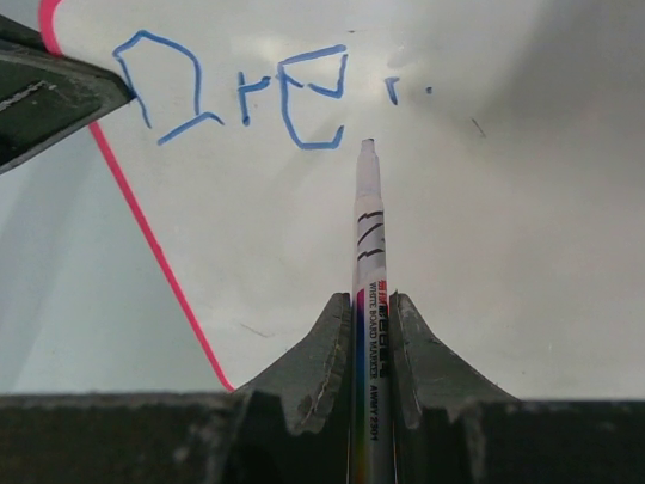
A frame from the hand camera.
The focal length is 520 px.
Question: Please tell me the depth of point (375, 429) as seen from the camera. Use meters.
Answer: Looks like 0.104 meters.

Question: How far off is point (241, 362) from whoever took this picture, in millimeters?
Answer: 368 millimeters from the camera.

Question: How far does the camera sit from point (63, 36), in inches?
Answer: 9.0 inches or so.

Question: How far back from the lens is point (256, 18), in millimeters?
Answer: Its depth is about 203 millimeters.

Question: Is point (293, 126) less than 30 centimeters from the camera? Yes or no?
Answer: Yes

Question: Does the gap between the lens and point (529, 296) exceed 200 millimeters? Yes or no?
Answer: Yes

